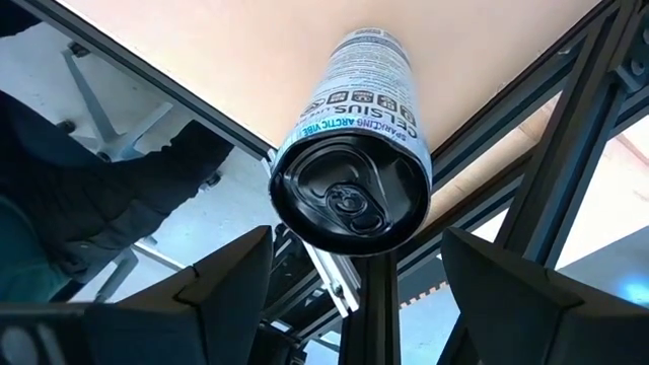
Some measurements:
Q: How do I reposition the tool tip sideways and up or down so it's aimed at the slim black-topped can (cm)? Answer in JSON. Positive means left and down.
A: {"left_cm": 0.3, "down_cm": -2.6}
